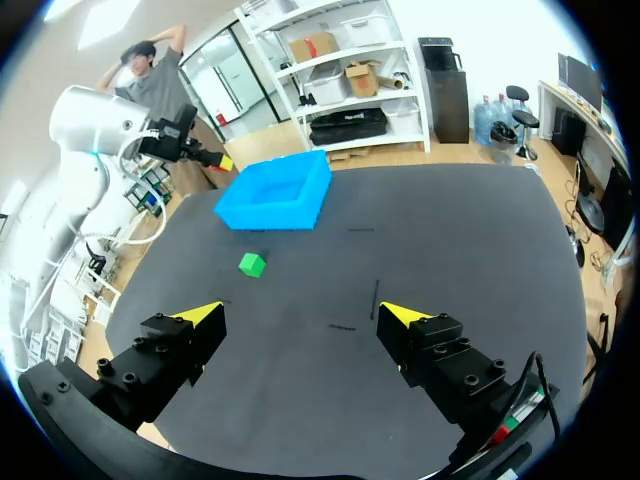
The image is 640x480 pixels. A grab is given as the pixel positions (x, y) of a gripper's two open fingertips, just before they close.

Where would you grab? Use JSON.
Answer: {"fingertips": [[244, 279], [263, 255]]}

